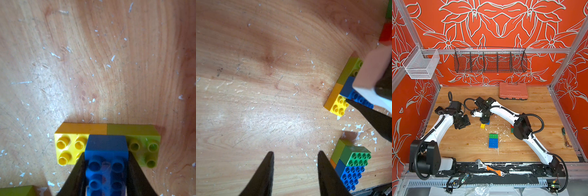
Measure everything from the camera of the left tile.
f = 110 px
**Question:** what's the in-plane offset to the blue brick located at (106,143) from the tool tip's line
**Answer:** 0.1 centimetres to the left, then 2.2 centimetres up

